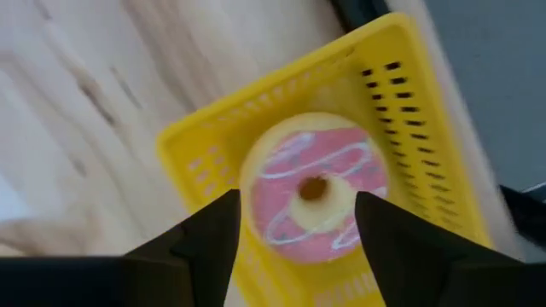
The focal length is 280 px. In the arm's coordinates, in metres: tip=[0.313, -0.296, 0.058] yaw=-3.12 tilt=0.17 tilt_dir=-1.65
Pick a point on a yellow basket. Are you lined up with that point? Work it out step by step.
Yellow basket: pixel (363, 80)
Spot straight below the gripper: (293, 180)
Error right in the image ≈ 0.041 m
Error up in the image ≈ 0.051 m
Image right, in the arm's axes = (cos(yaw), sin(yaw)) = (cos(-3.12), sin(-3.12)) = (-1.000, -0.022)
Image up, in the arm's axes = (-sin(yaw), cos(yaw)) = (0.022, -1.000)
Move = error right × image right + error up × image up = 0.041 × (-1.000, -0.022) + 0.051 × (0.022, -1.000) = (-0.040, -0.052) m
Goal = tip + move = (0.313, -0.296) + (-0.040, -0.052) = (0.273, -0.348) m
Length of the move = √((-0.040)² + (-0.052)²) = 0.066 m
Lined up (within 0.02 m)? 0.066 ≥ 0.02, so no
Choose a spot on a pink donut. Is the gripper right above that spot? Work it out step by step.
Pink donut: pixel (334, 153)
Spot straight below the gripper: (293, 180)
Error right in the image ≈ 0.021 m
Error up in the image ≈ 0.014 m
Image right, in the arm's axes = (cos(yaw), sin(yaw)) = (cos(-3.12), sin(-3.12)) = (-1.000, -0.022)
Image up, in the arm's axes = (-sin(yaw), cos(yaw)) = (0.022, -1.000)
Move = error right × image right + error up × image up = 0.021 × (-1.000, -0.022) + 0.014 × (0.022, -1.000) = (-0.021, -0.014) m
Goal = tip + move = (0.313, -0.296) + (-0.021, -0.014) = (0.292, -0.310) m
Length of the move = √((-0.021)² + (-0.014)²) = 0.025 m
Lined up (within 0.02 m)? 0.025 ≥ 0.02, so no
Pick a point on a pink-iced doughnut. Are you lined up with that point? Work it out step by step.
Pink-iced doughnut: pixel (316, 146)
Spot straight below the gripper: (293, 180)
Error right in the image ≈ 0.011 m
Error up in the image ≈ 0.017 m
Image right, in the arm's axes = (cos(yaw), sin(yaw)) = (cos(-3.12), sin(-3.12)) = (-1.000, -0.022)
Image up, in the arm's axes = (-sin(yaw), cos(yaw)) = (0.022, -1.000)
Move = error right × image right + error up × image up = 0.011 × (-1.000, -0.022) + 0.017 × (0.022, -1.000) = (-0.011, -0.017) m
Goal = tip + move = (0.313, -0.296) + (-0.011, -0.017) = (0.302, -0.313) m
Length of the move = √((-0.011)² + (-0.017)²) = 0.02025 m
Lined up (within 0.02 m)? 0.02025 ≥ 0.02, so no
